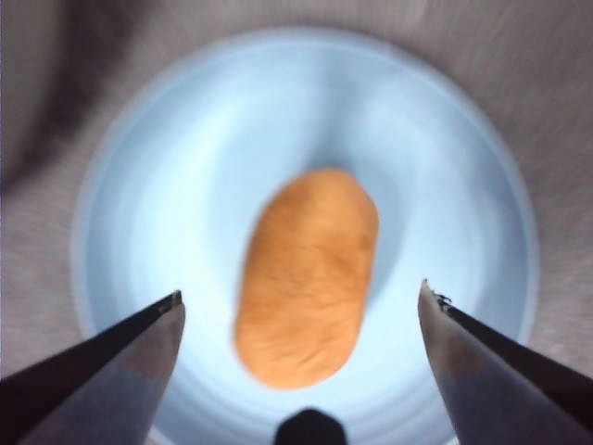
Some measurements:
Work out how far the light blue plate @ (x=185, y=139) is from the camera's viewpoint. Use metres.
The depth is 0.194 metres.
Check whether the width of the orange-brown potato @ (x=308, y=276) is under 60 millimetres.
yes
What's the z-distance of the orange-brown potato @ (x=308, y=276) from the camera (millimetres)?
About 149 millimetres from the camera.
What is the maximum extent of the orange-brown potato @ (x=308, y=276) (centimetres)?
I'd put the orange-brown potato @ (x=308, y=276) at 8.7 centimetres.
